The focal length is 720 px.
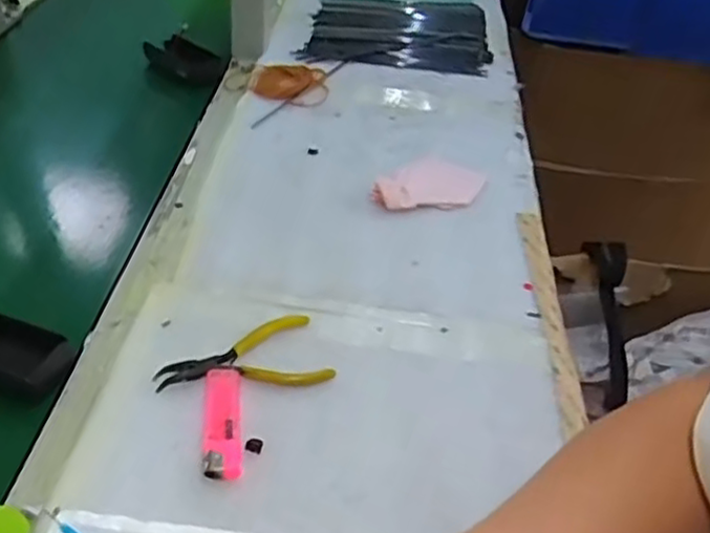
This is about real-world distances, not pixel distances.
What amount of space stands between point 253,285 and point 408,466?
0.185 metres

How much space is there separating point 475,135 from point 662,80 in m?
0.542

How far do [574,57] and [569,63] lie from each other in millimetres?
11

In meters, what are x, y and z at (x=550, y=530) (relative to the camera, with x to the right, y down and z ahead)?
(0.082, 0.112, 0.309)

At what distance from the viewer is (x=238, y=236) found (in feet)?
1.916

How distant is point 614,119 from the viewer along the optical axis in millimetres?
1192

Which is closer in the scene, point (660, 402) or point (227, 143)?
point (660, 402)

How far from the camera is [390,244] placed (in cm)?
61.1

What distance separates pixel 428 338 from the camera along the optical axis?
1.729ft

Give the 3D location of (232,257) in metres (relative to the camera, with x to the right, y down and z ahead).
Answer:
(-0.098, -0.007, 0.565)

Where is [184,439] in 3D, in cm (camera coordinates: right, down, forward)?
(-10.5, 10.6, 43.2)

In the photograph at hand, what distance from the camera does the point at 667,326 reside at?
1.058 m

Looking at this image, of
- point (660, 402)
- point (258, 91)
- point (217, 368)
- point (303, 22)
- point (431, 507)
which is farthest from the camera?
point (303, 22)

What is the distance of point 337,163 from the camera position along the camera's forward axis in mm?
692

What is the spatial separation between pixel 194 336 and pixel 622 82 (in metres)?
0.881

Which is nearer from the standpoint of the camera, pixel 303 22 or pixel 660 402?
pixel 660 402

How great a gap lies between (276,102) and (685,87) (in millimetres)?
699

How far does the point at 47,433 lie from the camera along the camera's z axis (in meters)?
0.436

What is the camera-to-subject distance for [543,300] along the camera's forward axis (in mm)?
569

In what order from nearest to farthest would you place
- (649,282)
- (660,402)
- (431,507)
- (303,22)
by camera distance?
(660,402), (431,507), (303,22), (649,282)

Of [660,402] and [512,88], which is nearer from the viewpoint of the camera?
[660,402]

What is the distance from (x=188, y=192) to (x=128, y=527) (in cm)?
34.0

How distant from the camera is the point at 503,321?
0.547 metres
